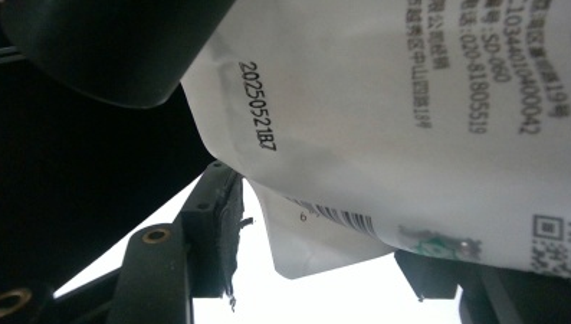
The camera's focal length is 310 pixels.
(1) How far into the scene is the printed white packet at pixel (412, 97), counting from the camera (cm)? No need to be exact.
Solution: About 5 centimetres.
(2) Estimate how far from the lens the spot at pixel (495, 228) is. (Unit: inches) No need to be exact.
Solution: About 2 inches.
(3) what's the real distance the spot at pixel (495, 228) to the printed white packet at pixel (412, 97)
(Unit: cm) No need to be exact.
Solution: About 3 centimetres.
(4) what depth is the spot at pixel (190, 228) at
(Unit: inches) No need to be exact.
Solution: About 3 inches.
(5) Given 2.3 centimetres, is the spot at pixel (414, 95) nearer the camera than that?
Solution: No.
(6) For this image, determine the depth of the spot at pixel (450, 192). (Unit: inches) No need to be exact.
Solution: About 2 inches.
